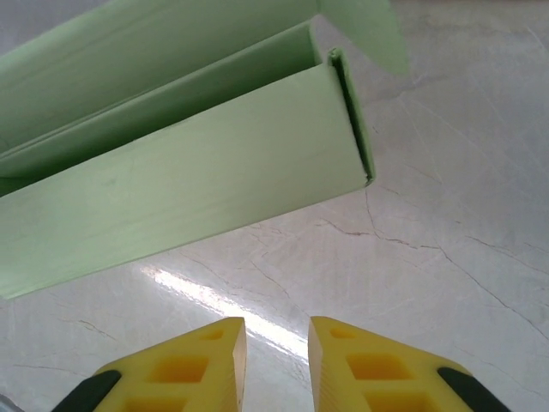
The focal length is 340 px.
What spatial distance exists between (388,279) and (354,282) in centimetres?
1.9

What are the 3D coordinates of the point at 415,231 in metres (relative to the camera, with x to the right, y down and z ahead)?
(0.083, 0.014, 0.191)

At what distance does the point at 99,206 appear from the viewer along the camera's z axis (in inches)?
4.47

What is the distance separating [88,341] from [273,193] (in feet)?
0.729

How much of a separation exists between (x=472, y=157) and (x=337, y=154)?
0.124 meters

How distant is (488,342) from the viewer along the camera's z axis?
0.184 metres

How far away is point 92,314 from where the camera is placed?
24.6 centimetres

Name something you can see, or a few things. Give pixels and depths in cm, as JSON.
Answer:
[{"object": "box", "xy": [190, 172], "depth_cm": 10.6}]

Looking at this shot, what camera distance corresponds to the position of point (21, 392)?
26.5 cm

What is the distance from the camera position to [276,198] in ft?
0.347

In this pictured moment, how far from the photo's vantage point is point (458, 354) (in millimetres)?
187

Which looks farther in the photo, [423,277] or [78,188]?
[423,277]

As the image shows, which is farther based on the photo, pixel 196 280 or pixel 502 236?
pixel 196 280

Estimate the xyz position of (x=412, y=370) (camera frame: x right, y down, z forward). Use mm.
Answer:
(27, 31, 63)

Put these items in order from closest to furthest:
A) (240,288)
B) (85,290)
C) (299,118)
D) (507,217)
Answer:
(299,118) < (507,217) < (240,288) < (85,290)

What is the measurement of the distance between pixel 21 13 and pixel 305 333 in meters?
0.313

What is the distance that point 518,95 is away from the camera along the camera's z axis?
17.7cm

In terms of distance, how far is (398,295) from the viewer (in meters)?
0.194
